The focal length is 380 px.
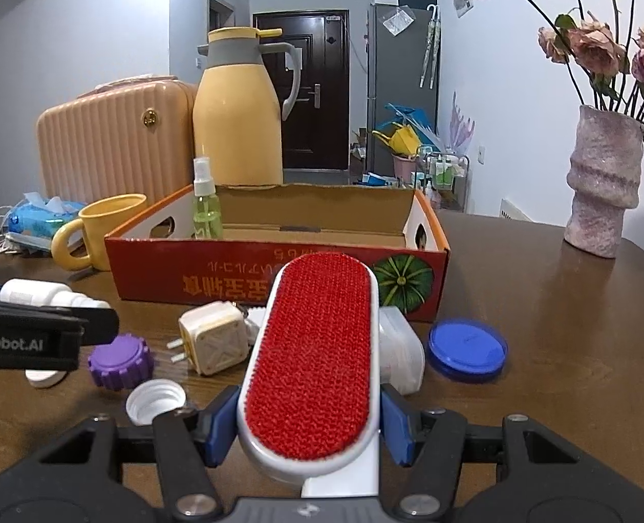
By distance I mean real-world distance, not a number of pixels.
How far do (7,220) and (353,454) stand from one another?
64.4 cm

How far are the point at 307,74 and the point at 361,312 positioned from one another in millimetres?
4695

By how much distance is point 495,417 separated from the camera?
22.5cm

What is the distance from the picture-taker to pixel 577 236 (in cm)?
53.3

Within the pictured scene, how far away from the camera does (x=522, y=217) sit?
4.142 feet

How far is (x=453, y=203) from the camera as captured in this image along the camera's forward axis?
2.058 metres

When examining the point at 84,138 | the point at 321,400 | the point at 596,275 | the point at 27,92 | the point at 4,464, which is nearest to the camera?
the point at 321,400

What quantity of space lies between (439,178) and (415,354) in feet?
6.051

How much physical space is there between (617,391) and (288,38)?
191.02 inches

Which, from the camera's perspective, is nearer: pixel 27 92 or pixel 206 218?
pixel 206 218

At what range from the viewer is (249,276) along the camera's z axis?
1.084 feet

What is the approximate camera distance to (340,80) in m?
4.208

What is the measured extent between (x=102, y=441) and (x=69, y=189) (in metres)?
0.653

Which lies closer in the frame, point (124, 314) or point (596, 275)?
point (124, 314)

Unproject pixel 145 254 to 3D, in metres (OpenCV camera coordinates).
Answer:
(-0.166, -0.010, 0.334)

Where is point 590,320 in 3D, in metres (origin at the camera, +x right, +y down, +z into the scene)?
(0.293, 0.055, 0.336)

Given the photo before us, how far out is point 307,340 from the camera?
142 mm

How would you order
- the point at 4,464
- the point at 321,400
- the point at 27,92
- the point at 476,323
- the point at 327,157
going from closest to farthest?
1. the point at 321,400
2. the point at 4,464
3. the point at 476,323
4. the point at 27,92
5. the point at 327,157

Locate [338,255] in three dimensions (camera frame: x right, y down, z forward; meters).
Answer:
(0.008, -0.003, 0.191)

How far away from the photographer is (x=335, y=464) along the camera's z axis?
10.2cm

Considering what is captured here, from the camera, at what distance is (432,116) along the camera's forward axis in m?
2.820

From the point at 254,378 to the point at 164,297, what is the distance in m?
0.265

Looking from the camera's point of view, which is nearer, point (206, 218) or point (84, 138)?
point (206, 218)
